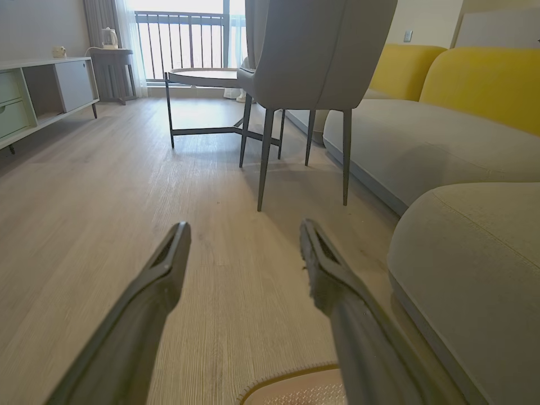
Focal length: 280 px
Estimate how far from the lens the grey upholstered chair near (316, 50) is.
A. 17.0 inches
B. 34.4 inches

B.

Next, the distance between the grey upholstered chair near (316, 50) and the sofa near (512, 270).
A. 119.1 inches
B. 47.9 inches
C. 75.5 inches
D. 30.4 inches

D.

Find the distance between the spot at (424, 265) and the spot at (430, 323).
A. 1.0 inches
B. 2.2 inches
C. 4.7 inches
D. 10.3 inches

C.

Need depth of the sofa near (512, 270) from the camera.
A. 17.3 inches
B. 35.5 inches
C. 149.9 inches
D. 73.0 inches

A.

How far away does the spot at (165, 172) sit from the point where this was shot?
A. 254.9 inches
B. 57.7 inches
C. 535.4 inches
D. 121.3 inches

B.

